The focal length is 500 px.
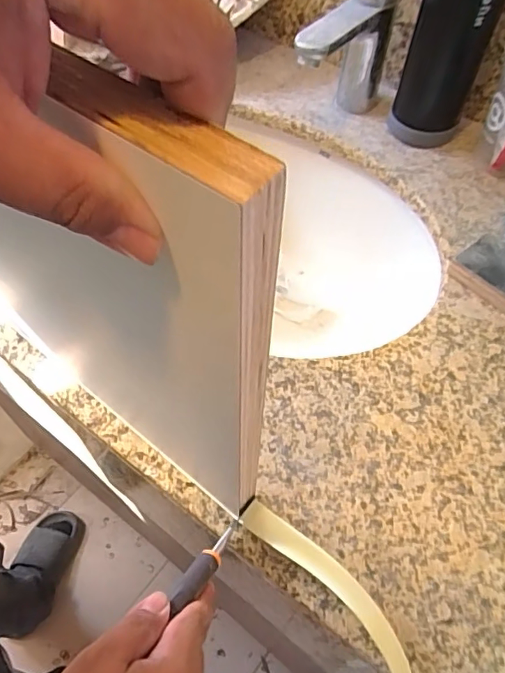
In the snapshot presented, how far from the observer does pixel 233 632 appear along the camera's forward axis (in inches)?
42.23

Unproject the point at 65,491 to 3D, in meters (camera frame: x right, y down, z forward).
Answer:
(-0.478, 0.398, 1.229)

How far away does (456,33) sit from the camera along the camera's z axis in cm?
54.7

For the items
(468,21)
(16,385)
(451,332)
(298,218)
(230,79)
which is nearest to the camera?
(230,79)

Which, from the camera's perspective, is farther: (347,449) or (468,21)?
(468,21)

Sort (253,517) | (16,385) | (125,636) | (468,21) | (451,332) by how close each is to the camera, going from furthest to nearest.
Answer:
1. (16,385)
2. (468,21)
3. (451,332)
4. (253,517)
5. (125,636)

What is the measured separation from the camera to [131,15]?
117 millimetres

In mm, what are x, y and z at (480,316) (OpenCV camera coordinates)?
(214, -17, 487)

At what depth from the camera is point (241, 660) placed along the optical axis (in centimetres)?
104.4

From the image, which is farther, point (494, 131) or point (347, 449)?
point (494, 131)

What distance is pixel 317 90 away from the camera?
0.694 metres

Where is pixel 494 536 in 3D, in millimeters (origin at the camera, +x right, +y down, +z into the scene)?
(179, 150, 372)

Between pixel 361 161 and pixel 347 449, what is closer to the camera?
pixel 347 449

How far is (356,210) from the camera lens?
0.696 metres

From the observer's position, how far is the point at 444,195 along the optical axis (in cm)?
58.1

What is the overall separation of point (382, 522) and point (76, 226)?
32.4 cm

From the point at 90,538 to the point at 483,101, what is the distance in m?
1.157

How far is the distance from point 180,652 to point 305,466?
0.174 metres

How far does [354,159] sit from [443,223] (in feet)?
0.458

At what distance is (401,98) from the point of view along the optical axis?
2.049 ft

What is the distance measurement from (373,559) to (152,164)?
327 millimetres

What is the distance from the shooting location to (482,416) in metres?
0.427

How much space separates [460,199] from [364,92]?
201 millimetres
